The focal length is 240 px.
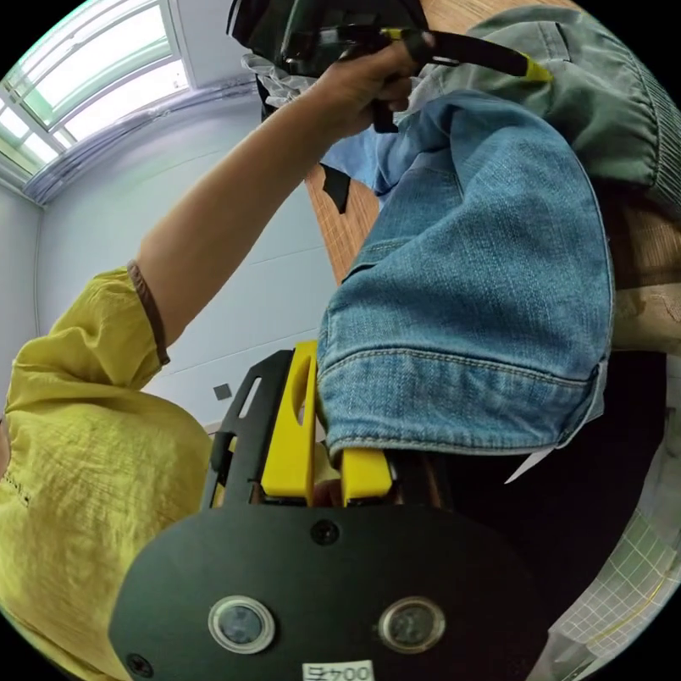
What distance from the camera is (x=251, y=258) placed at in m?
1.474

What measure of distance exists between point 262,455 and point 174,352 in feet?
5.568

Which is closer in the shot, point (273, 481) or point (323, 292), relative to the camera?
point (273, 481)

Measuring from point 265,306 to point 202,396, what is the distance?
2.523 ft

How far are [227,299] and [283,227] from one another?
62.6 centimetres

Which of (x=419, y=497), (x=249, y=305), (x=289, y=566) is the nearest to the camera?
(x=289, y=566)

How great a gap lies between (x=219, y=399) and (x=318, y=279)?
107.0 cm

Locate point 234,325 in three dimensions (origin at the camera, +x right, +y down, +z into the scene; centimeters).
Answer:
(-70.6, -10.5, 147.6)

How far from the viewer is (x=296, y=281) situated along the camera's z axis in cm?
156.6

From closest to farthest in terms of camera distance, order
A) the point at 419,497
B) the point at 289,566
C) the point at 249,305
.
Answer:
the point at 289,566, the point at 419,497, the point at 249,305

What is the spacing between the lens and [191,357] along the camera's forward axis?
4.597 ft

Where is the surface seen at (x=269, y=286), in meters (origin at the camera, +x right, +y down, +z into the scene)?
(-0.472, -0.365, 1.525)

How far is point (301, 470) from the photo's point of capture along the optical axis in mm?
62

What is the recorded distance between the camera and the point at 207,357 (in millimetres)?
1432

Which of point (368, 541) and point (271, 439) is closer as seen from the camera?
point (368, 541)

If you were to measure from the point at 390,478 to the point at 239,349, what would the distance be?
158.9cm

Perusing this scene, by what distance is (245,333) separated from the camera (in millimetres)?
1499

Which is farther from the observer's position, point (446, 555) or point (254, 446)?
point (254, 446)

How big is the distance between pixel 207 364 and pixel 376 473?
1.647 m

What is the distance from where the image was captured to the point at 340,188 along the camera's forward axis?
61.6 cm

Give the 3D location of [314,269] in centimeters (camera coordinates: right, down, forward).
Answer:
(-17.6, -48.9, 158.8)

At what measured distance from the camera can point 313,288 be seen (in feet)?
5.234

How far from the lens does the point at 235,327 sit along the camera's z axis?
1.480 meters
